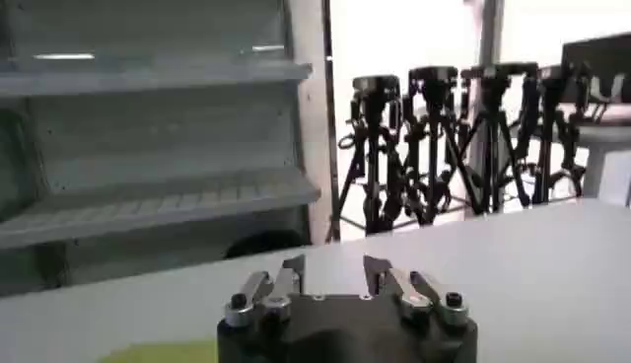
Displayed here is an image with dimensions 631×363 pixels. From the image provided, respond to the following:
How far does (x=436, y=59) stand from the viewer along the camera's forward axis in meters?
1.656

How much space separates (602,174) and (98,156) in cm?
190.4

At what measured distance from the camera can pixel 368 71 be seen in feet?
5.024

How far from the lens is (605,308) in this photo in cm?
33.4

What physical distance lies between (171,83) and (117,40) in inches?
19.21

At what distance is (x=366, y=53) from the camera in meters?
1.511

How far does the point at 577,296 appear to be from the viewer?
0.354m

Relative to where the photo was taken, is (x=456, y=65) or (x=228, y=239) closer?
(x=228, y=239)

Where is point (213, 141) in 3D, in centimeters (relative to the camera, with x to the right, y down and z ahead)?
(-38.9, -16.6, 122.7)

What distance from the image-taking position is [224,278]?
43.2 cm

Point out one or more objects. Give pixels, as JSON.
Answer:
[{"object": "shirt", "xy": [164, 352]}]

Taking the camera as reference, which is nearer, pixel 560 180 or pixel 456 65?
pixel 560 180

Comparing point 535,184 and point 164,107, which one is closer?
point 164,107

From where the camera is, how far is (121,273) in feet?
4.001

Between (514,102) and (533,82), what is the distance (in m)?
0.604

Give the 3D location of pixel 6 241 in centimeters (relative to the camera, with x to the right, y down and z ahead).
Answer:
(-78.1, 14.0, 81.5)

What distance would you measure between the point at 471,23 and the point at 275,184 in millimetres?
1394

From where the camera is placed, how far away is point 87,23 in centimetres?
107.8
